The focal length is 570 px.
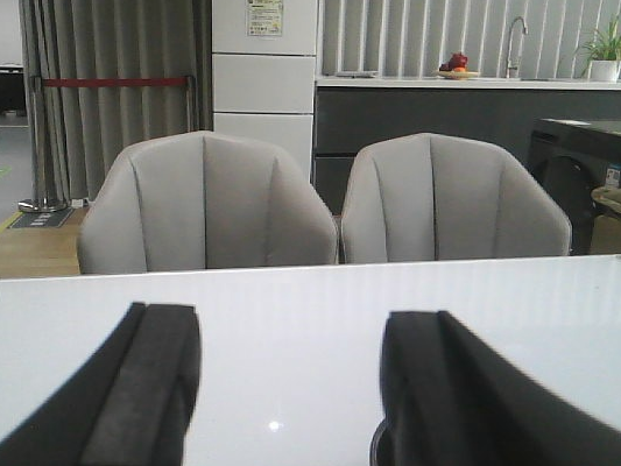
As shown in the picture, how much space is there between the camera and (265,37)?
10.320 ft

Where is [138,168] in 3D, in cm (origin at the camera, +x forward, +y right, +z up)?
(109.8, -33.5, 12.6)

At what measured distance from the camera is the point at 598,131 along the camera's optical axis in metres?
2.093

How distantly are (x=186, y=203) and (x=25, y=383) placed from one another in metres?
0.606

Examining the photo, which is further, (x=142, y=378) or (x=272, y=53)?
(x=272, y=53)

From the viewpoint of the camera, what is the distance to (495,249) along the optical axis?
1.256m

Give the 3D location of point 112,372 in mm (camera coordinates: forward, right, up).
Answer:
(91, -31, -22)

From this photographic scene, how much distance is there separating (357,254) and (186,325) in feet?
3.405

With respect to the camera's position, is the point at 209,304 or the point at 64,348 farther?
the point at 209,304

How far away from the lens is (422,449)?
0.088 metres

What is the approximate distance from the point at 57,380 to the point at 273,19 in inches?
112.52

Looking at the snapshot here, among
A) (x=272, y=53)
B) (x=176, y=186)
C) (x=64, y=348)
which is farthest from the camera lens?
(x=272, y=53)

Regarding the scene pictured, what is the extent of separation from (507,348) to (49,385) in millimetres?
509

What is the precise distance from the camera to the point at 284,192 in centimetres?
114.7

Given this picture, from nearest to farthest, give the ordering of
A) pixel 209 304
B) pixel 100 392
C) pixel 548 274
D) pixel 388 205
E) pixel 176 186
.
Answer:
pixel 100 392 < pixel 209 304 < pixel 548 274 < pixel 176 186 < pixel 388 205

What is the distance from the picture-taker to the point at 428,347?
10.5 cm

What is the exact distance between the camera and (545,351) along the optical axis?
2.276 ft

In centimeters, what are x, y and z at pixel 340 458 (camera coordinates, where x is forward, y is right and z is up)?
(49.3, 2.5, -18.9)

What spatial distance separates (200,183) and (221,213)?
7.6cm

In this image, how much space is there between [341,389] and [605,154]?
71.57 inches

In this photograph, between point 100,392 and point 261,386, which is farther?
point 261,386

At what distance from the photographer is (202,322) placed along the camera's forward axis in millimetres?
727

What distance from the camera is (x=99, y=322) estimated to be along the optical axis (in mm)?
711
